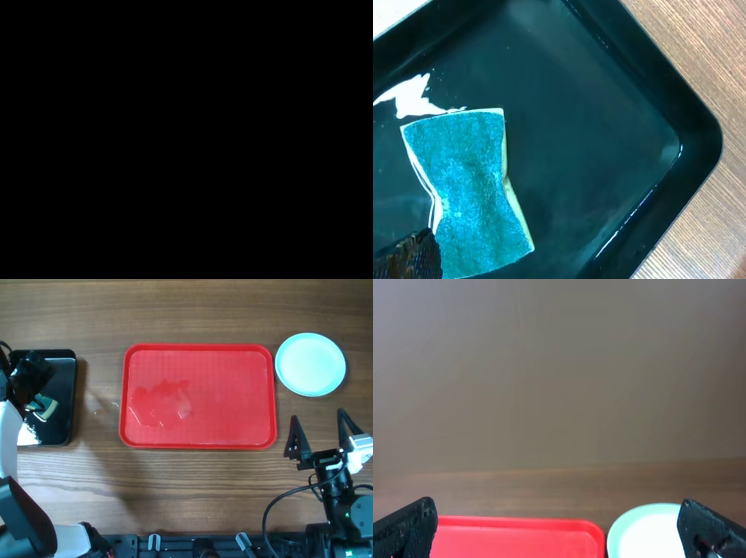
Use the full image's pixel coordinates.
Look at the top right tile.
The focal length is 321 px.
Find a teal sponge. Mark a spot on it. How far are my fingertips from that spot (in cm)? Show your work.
Where the fingertips would meet: pixel (595, 245), depth ≈ 9.5 cm
Teal sponge: pixel (470, 190), depth ≈ 17.0 cm
Forward = object depth − fingertip depth = 17.0 − 9.5 = 7.5 cm
Right of the fingertips ≈ -6.7 cm
Down from the fingertips ≈ -0.3 cm
Straight-line distance = √(forward² + right² + down²) = √(7.5² + (-6.7)² + (-0.3)²) = 10.1 cm
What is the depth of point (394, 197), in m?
0.183
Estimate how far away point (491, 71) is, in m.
0.209
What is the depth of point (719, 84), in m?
0.279
